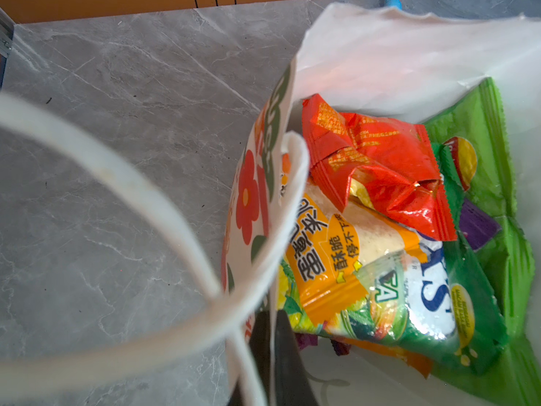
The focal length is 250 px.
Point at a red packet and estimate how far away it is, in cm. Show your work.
Position in the image: (372, 158)
Edge pixels: (368, 207), (395, 119)
Apparent span = √((395 − 368)² + (207 − 119)²) = 92 px
True span ≈ 5.5 cm
Depth = focal length × true span ÷ apparent span = 250 × 5.5 ÷ 92 = 14.9 cm
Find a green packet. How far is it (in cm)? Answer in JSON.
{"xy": [468, 128], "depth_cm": 15.5}
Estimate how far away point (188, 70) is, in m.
0.410
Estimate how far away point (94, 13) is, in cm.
44.8
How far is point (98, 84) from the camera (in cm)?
39.7
